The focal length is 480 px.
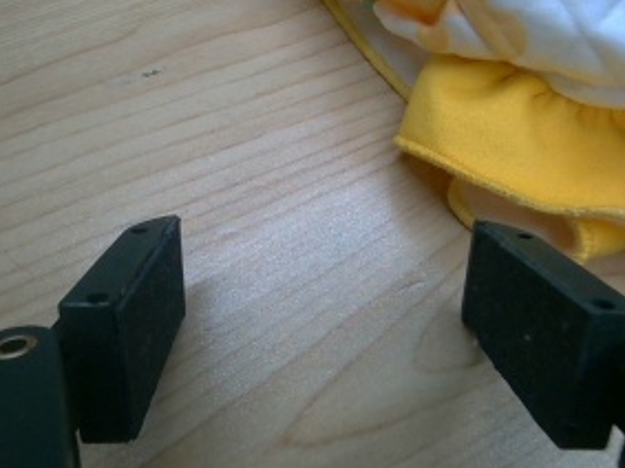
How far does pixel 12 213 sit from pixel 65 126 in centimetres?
2.9

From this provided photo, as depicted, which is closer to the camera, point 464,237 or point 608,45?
point 608,45

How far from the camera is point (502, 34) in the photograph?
10.4cm

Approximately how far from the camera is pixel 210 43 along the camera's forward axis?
147mm

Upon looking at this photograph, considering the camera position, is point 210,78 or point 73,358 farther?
point 210,78

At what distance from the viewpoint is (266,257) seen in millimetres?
113

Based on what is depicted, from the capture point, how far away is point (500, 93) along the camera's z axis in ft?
0.370

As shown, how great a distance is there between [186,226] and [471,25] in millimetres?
79

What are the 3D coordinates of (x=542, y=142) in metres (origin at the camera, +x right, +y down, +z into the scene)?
(0.052, -0.021, 0.112)

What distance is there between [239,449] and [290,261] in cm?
4.2

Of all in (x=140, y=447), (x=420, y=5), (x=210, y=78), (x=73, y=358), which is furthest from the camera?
(x=210, y=78)

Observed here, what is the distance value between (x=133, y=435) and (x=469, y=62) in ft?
0.348

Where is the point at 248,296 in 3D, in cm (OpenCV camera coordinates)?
(-1.5, 1.4, 10.8)

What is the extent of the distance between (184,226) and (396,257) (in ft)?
0.169

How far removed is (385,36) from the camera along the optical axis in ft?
0.467

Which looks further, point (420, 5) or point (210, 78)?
point (210, 78)

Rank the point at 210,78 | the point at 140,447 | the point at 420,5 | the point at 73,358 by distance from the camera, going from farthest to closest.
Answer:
1. the point at 210,78
2. the point at 420,5
3. the point at 140,447
4. the point at 73,358

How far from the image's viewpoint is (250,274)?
0.111 metres

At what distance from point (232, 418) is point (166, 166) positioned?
0.065 metres

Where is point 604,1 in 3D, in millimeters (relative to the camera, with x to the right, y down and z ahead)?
(57, -46, 97)

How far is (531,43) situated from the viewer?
102 millimetres

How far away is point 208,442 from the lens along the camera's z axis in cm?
9.4

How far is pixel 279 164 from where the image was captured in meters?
0.126
